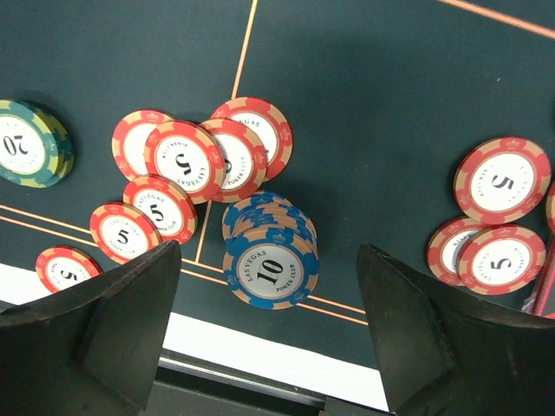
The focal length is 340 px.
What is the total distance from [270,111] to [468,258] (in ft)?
0.39

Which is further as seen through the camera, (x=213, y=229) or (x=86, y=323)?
(x=213, y=229)

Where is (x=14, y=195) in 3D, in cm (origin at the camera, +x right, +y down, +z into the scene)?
(-14.0, -0.6, 18.1)

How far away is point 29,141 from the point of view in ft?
0.50

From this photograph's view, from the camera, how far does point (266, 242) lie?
0.443 feet

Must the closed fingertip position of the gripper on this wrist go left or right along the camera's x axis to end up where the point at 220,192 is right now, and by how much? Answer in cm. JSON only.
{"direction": "left", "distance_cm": 2.3}

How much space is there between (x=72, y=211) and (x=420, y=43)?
0.609 feet

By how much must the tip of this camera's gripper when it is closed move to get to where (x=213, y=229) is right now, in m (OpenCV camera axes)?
(-0.029, -0.007, 0.029)

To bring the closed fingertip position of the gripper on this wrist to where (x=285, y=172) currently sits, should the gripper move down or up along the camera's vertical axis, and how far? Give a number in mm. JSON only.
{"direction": "up", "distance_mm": 35}

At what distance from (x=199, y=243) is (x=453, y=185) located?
127 mm

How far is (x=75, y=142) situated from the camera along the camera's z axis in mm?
165

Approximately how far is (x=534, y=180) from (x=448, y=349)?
115 mm

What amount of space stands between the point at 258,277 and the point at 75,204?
0.11m

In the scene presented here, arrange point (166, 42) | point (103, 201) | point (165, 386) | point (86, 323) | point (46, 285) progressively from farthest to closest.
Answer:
point (165, 386), point (46, 285), point (103, 201), point (166, 42), point (86, 323)

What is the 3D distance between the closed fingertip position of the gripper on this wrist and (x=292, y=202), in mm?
30

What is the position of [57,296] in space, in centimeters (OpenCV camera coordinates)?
(-5.4, 2.2, 8.4)

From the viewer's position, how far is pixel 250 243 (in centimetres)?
13.6

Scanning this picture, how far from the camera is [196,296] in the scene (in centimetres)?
19.9

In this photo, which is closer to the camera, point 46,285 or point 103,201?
point 103,201

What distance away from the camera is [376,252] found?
128mm

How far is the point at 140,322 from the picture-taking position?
103 mm

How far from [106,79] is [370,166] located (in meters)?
0.12

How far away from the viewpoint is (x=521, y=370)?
54 millimetres

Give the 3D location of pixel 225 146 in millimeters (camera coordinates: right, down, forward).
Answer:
(-22, -27, 151)

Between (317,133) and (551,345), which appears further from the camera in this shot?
(317,133)

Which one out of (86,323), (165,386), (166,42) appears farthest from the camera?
(165,386)

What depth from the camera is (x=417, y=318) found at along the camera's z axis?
0.09m
